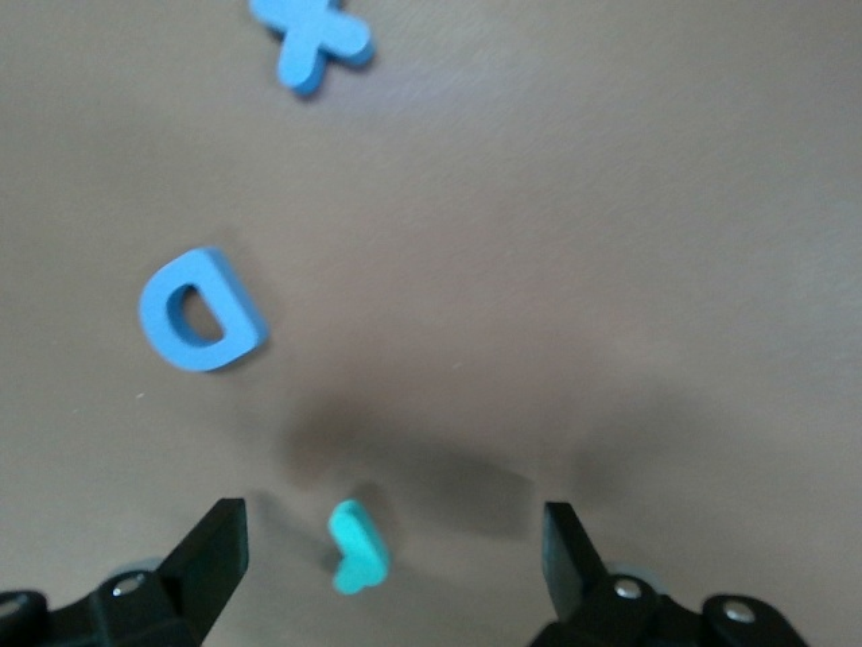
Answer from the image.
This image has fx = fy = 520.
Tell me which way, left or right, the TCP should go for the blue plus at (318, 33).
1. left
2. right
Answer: 1
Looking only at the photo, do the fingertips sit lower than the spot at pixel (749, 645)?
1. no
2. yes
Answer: 1
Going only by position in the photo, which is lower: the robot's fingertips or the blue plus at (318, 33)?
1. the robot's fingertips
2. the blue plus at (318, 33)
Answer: 1
